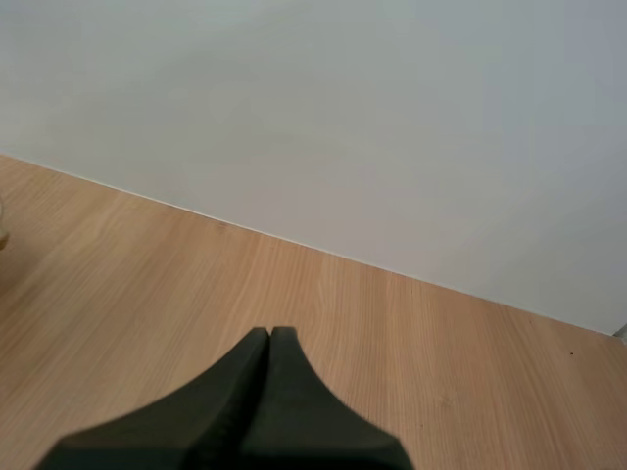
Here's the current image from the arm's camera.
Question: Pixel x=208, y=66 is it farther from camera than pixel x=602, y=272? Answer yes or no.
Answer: No

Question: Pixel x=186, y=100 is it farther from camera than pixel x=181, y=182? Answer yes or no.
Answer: No

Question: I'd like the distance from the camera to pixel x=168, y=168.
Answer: Roughly 17.3 inches

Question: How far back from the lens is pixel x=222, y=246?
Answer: Roughly 17.4 inches

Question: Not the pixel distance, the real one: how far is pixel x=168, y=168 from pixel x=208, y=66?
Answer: Roughly 5.3 inches

